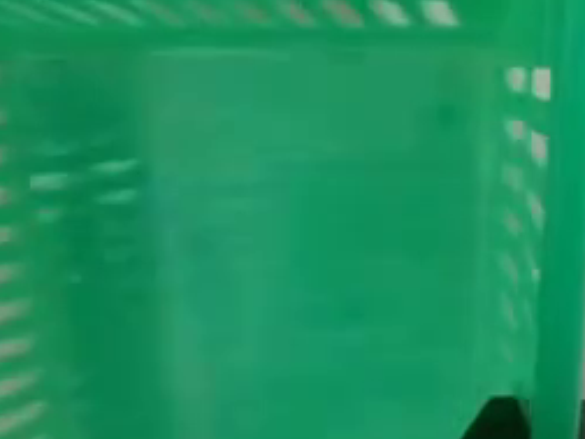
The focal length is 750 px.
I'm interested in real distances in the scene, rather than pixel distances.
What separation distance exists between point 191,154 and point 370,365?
0.198 ft

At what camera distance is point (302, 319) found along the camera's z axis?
0.171 metres

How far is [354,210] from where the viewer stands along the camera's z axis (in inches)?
6.40

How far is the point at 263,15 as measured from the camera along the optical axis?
0.151 metres

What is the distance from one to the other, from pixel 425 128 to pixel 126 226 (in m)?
0.070

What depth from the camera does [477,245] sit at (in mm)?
156

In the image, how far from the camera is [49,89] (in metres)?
0.173

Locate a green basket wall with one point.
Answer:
(560, 184)

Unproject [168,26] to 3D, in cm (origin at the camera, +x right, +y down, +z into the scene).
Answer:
(-2.3, -3.7, 16.0)

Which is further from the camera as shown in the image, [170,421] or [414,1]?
[170,421]

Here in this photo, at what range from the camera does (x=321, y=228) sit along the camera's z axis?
16.5 centimetres

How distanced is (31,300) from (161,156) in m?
0.043

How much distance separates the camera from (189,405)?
0.182 meters

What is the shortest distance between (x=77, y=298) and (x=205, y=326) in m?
0.029

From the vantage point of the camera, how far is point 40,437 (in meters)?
0.182

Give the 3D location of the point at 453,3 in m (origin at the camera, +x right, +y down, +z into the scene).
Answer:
(0.029, -0.038, 0.134)
